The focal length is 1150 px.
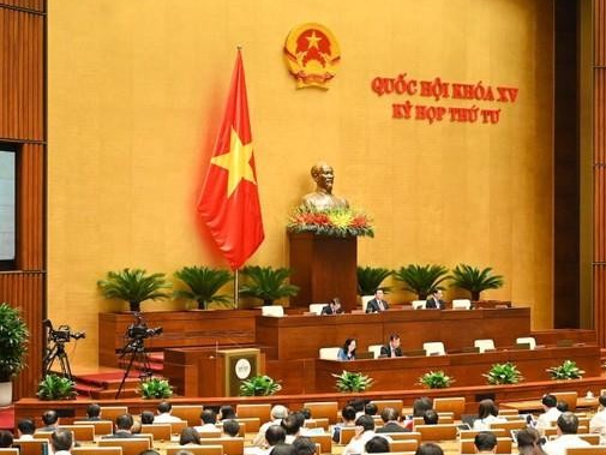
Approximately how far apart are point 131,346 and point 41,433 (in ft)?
15.6

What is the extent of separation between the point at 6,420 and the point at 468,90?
414 inches

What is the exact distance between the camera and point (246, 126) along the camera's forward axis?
1792cm

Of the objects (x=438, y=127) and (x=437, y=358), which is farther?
(x=438, y=127)

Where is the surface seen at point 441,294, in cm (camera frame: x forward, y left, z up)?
(1875, -227, -110)

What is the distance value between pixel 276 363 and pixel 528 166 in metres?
8.23

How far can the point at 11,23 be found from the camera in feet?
49.4

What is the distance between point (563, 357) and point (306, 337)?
3638mm

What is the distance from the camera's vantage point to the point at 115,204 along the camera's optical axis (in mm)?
17292

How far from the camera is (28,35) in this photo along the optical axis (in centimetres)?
1529

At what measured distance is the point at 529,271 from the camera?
20931 millimetres

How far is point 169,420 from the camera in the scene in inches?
417

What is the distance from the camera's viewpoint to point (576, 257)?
68.1ft

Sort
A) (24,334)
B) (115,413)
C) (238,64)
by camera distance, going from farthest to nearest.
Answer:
(238,64), (24,334), (115,413)

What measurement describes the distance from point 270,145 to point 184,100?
1643 mm

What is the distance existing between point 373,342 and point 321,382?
1.43m

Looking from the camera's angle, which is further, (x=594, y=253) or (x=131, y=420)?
(x=594, y=253)

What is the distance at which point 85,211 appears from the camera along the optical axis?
17.0m

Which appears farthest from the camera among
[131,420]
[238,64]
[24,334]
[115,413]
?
[238,64]

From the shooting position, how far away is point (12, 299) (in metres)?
15.1

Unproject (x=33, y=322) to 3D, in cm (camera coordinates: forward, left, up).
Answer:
(1537, 358, -126)

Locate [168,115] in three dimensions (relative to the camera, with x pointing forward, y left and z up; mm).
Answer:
(17777, 2068, 1719)

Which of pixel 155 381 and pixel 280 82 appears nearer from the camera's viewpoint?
pixel 155 381
